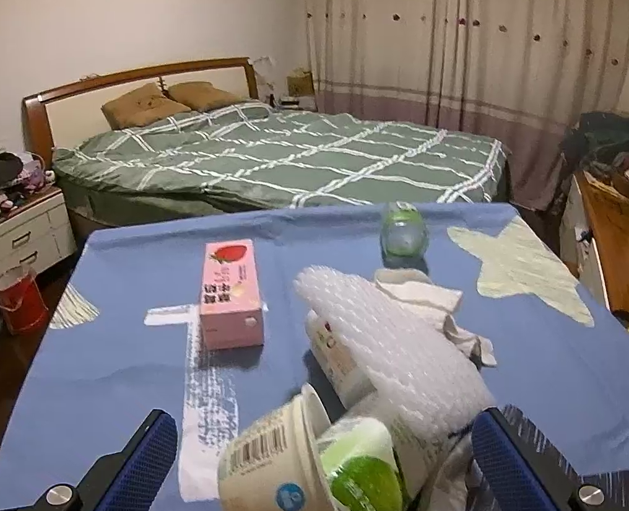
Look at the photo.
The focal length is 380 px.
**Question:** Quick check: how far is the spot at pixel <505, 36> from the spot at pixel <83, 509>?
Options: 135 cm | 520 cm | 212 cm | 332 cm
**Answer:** 332 cm

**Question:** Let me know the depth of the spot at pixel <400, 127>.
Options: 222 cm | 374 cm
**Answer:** 222 cm

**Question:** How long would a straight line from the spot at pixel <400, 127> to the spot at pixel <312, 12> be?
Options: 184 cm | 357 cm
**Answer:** 184 cm

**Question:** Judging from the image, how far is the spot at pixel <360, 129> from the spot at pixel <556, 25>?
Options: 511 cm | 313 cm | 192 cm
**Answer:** 192 cm

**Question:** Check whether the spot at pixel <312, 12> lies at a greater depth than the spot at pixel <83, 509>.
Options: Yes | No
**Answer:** Yes

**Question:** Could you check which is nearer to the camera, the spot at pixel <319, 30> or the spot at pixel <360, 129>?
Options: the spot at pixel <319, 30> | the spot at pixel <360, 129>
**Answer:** the spot at pixel <360, 129>

